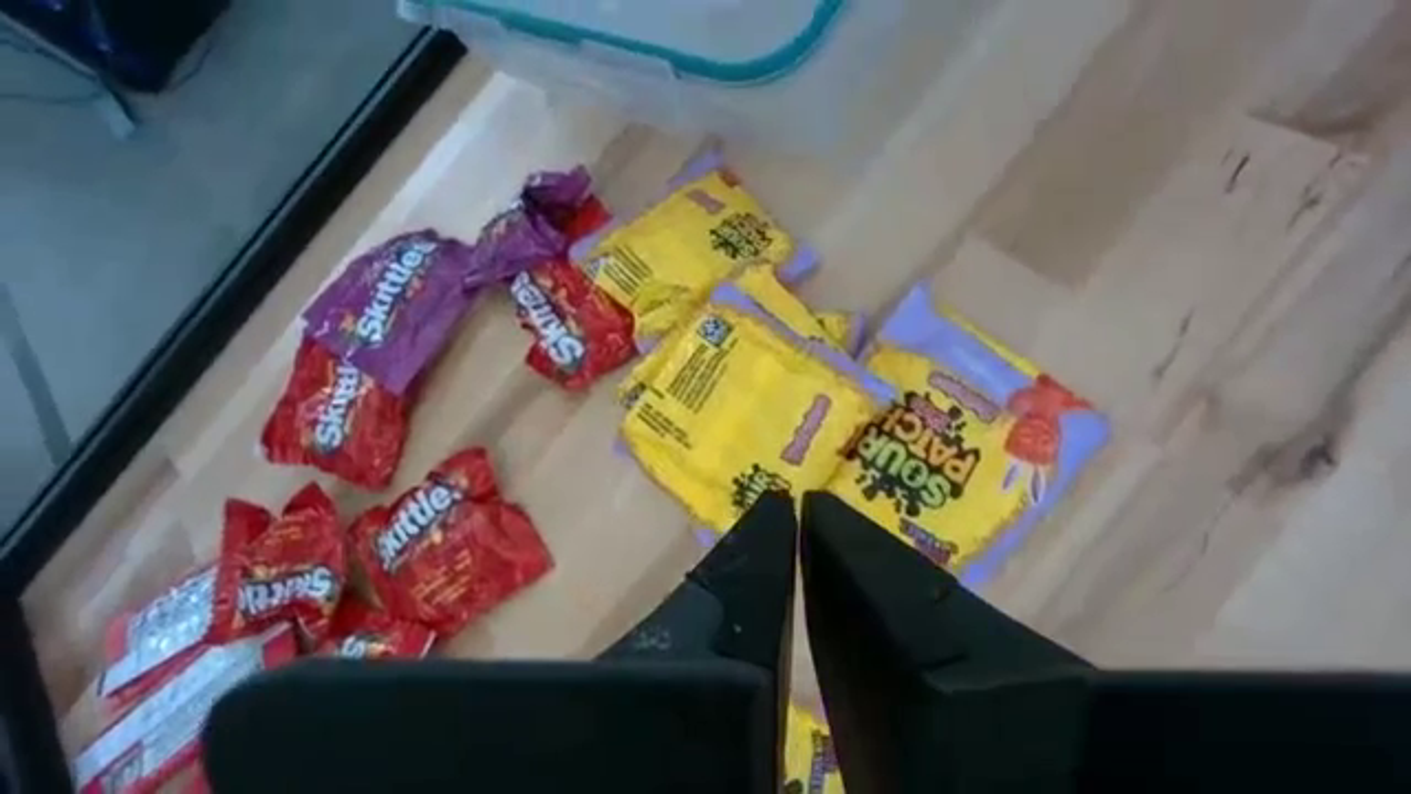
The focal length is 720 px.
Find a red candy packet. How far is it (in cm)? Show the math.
Pixel: (448, 543)
Edges: (409, 489), (487, 609)
Size in pixels = sqrt((487 - 409)^2 + (609 - 489)^2) = 143 px
Real size ≈ 6.2 cm
Depth = focal length * real size / size in pixels = 720 * 6.2 / 143 = 31.2 cm
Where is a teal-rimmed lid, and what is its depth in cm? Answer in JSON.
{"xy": [728, 40], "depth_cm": 23.4}
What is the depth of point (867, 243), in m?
0.284
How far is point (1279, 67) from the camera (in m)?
0.247
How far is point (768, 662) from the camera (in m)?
0.063
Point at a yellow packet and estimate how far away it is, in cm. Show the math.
Pixel: (752, 406)
Edges: (681, 497), (800, 340)
Size in pixels = sqrt((800 - 681)^2 + (497 - 340)^2) = 197 px
Real size ≈ 7.0 cm
Depth = focal length * real size / size in pixels = 720 * 7.0 / 197 = 25.6 cm
